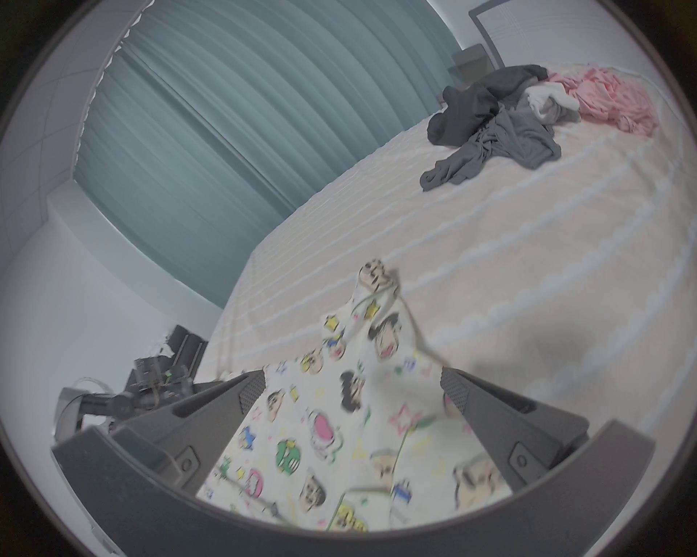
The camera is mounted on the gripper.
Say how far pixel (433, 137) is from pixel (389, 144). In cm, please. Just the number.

40.5

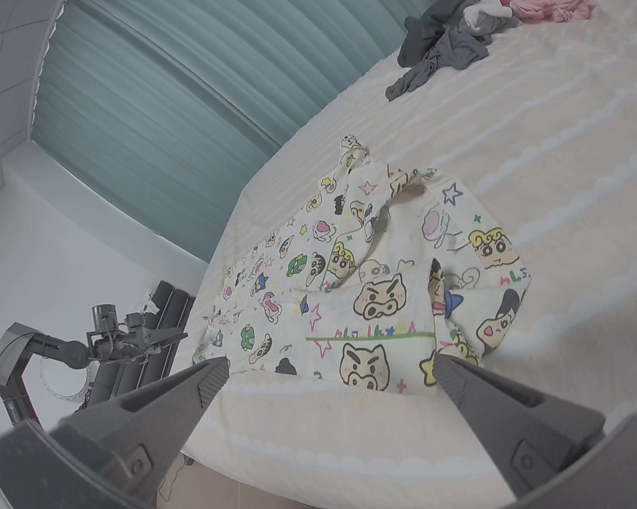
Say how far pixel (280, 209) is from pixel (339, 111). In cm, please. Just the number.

51.5

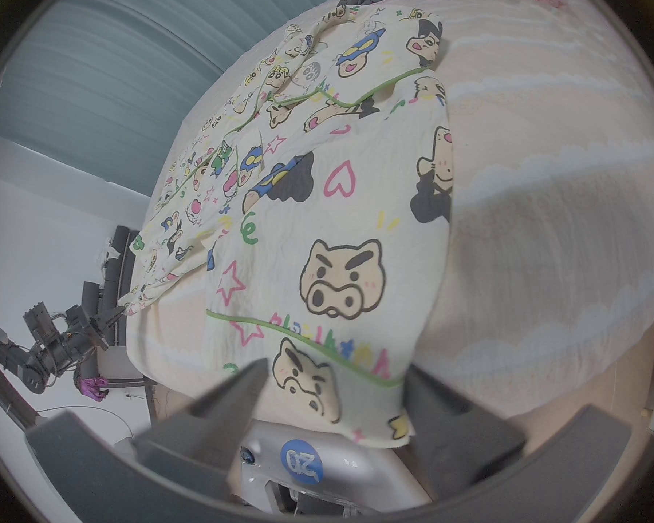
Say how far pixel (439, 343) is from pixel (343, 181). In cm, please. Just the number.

9.1

